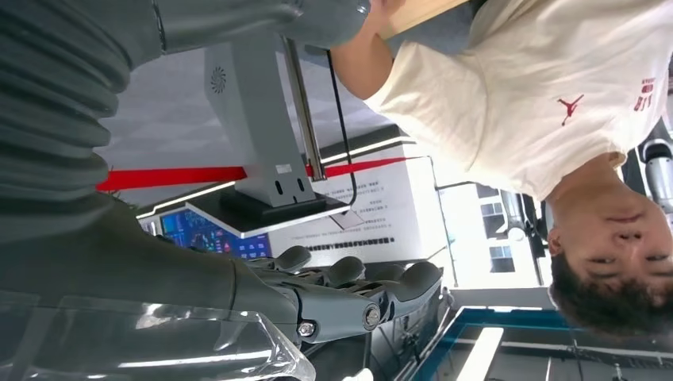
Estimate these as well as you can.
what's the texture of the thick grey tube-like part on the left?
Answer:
ribbed, with rounded ridges
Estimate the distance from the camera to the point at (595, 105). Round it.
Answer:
59 centimeters
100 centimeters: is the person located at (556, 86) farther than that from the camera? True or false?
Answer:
false
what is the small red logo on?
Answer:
the person's light t-shirt
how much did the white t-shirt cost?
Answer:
can't tell from the photo
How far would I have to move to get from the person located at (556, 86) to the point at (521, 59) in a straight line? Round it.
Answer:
7 centimeters
